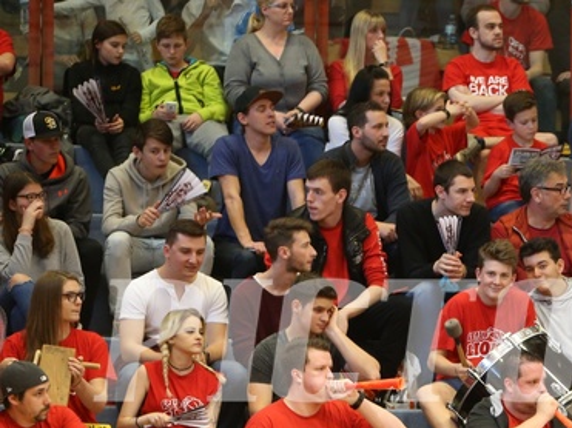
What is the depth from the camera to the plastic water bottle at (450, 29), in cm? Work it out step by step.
Edges: (450, 14), (451, 45)
True size across the view ≈ 18.6 cm
Apparent size = √((451 − 450)² + (45 − 14)²) = 31 px
Focal length ≈ 3660 px
Distance from the camera = focal length × true size / apparent size = 3660 × 18.6 / 31 = 2196.0 cm
